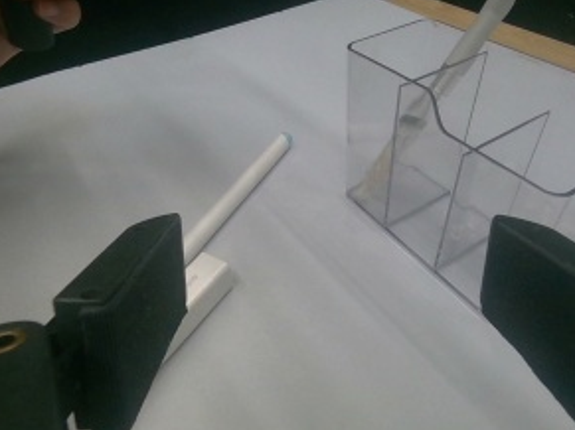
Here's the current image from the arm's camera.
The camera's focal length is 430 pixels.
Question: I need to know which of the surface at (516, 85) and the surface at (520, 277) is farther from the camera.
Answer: the surface at (516, 85)

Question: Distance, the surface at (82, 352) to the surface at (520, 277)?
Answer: 7 cm

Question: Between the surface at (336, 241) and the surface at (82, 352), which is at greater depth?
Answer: the surface at (336, 241)

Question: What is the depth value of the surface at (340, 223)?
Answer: 27 cm

